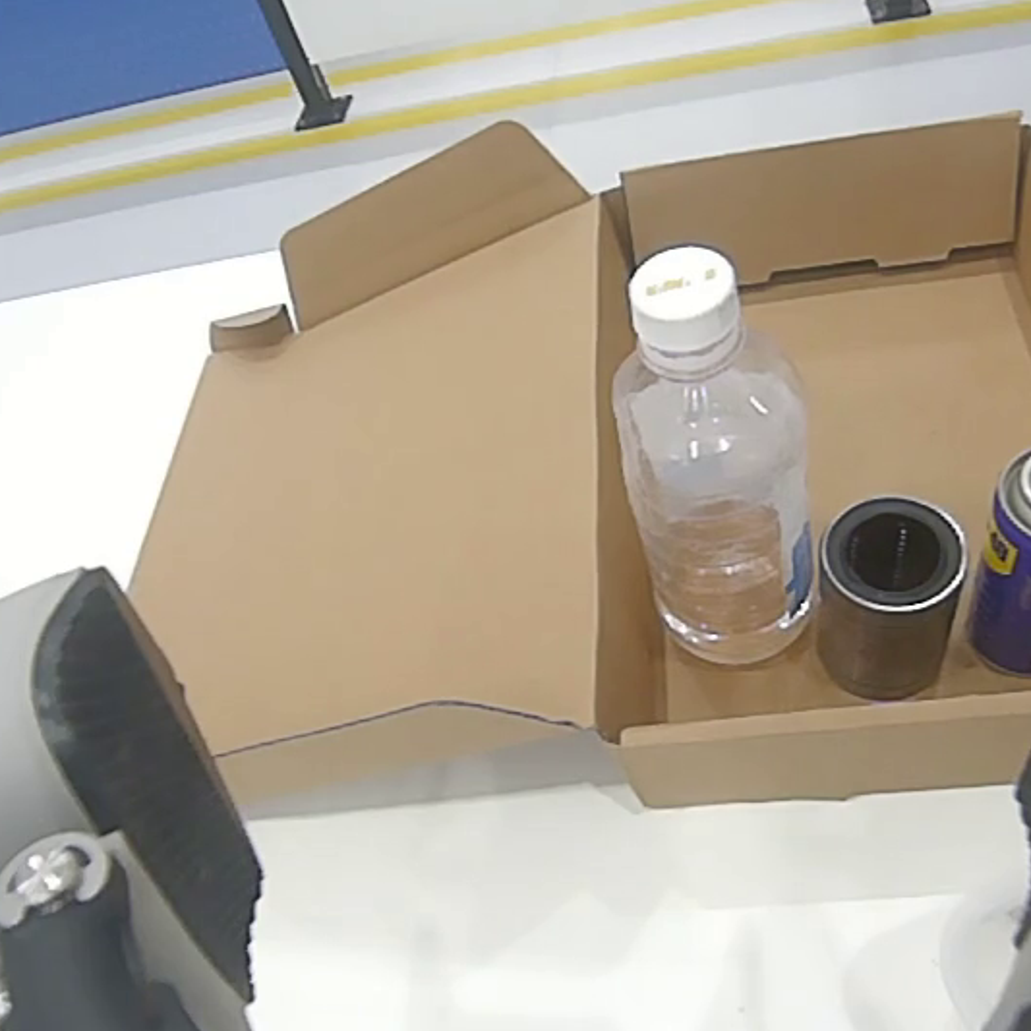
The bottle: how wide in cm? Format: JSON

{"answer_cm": 6}

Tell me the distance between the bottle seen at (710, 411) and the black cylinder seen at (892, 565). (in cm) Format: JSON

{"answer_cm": 9}

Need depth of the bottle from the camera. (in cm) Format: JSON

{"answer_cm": 29}

